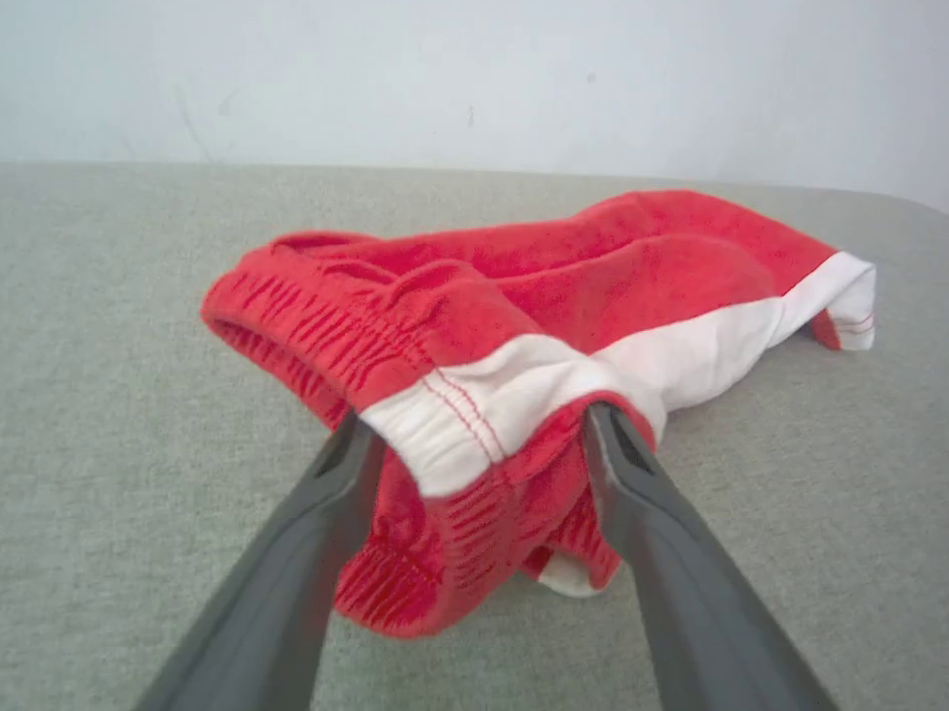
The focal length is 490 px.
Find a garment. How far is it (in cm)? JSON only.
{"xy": [459, 332], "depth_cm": 10.5}
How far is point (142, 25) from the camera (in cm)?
38.5
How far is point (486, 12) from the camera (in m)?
0.443
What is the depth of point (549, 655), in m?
0.142
